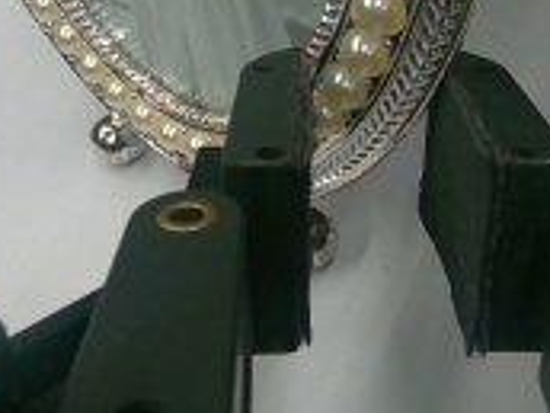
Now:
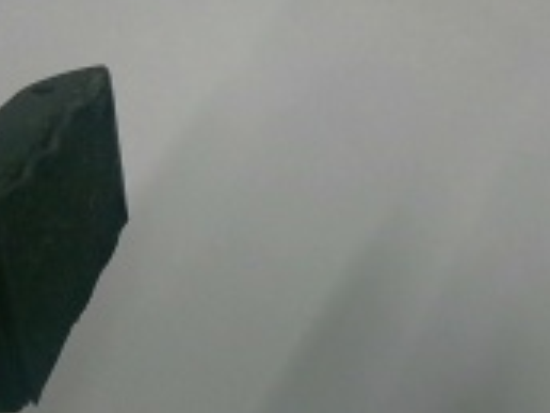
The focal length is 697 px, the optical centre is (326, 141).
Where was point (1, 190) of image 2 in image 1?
on the gripper
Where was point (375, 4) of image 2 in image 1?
hidden
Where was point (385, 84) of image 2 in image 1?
out of view
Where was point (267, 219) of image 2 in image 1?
out of view
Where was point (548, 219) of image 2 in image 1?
out of view
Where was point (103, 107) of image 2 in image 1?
on the gripper
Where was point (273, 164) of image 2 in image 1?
out of view
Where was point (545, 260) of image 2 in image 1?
out of view
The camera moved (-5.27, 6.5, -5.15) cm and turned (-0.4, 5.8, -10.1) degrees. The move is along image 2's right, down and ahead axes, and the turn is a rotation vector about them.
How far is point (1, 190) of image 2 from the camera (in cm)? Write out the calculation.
Same point in image 1: it moves with the camera, so can't triangulate
Estimated depth ≈ 7.1 cm
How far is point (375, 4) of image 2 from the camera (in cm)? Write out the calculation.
Same point in image 1: hidden, so can't triangulate
Estimated depth ≈ 18.6 cm
